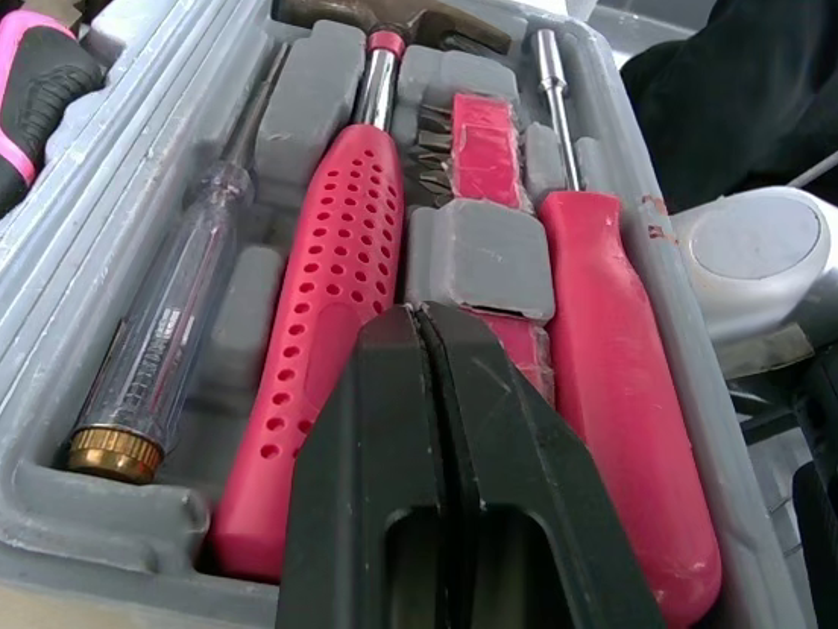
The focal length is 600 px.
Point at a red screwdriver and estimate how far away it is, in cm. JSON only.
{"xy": [617, 392], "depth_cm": 10.0}
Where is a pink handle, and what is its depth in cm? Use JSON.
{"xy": [339, 280], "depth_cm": 10.7}
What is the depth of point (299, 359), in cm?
9.6
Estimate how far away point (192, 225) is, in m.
0.116
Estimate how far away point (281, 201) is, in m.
0.129
